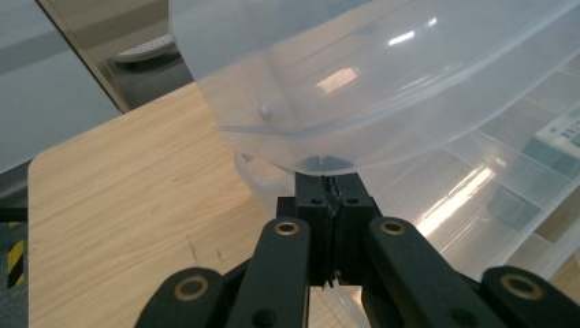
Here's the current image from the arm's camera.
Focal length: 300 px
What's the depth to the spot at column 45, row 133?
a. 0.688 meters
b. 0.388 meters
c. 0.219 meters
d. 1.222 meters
d
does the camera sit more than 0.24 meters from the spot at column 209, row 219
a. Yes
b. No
a
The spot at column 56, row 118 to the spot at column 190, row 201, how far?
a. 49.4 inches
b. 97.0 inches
a
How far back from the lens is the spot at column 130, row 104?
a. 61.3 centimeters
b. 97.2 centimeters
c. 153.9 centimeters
c
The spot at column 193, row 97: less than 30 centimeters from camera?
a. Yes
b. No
b
